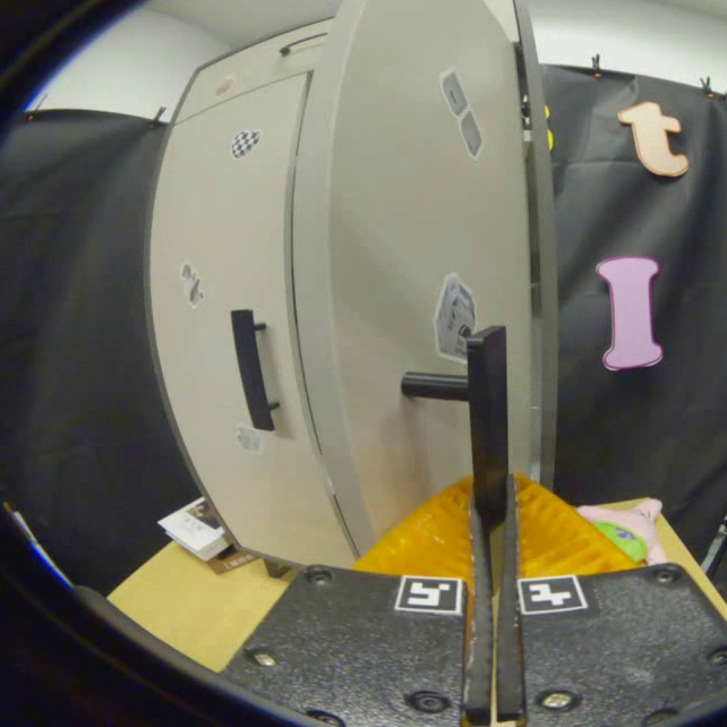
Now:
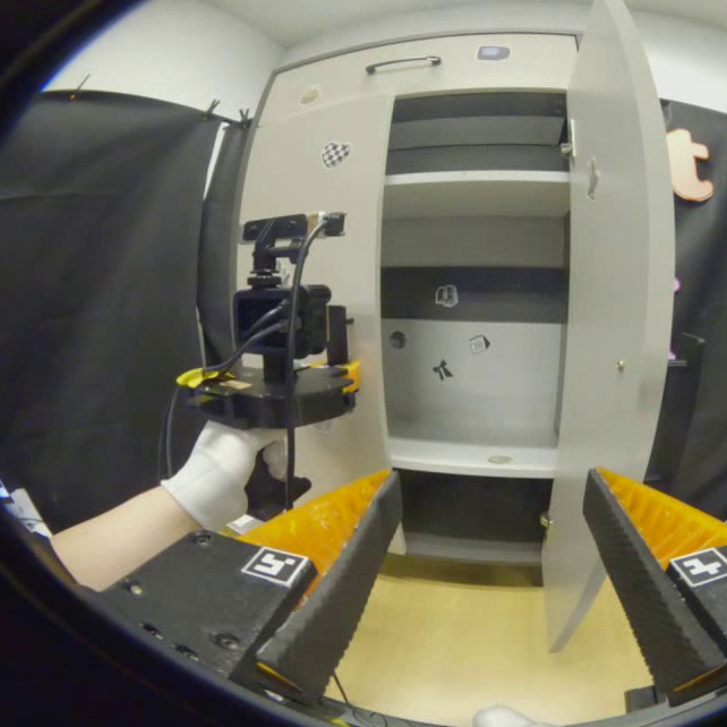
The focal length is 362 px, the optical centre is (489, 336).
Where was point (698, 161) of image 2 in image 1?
[669, 135]
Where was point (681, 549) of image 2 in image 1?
on the gripper
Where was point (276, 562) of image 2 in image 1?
on the gripper
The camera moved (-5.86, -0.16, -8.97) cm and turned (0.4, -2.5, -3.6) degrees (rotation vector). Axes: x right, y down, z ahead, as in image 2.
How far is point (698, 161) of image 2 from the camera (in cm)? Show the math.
In image 1: (669, 135)
Lens distortion: too large to triangulate
Depth by eye ≈ 87.1 cm
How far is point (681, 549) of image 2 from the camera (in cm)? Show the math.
In image 1: it moves with the camera, so can't triangulate
Depth by eye ≈ 7.7 cm
